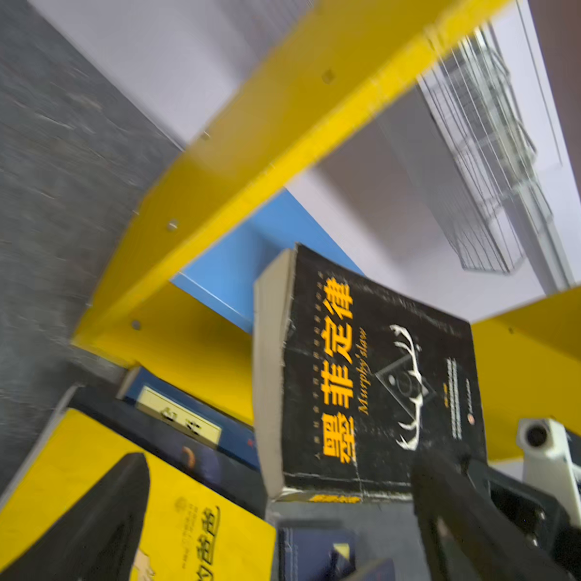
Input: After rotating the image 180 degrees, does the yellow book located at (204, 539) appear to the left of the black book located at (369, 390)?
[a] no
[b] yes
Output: a
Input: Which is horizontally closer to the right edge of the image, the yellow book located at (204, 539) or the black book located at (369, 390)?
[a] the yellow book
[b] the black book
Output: b
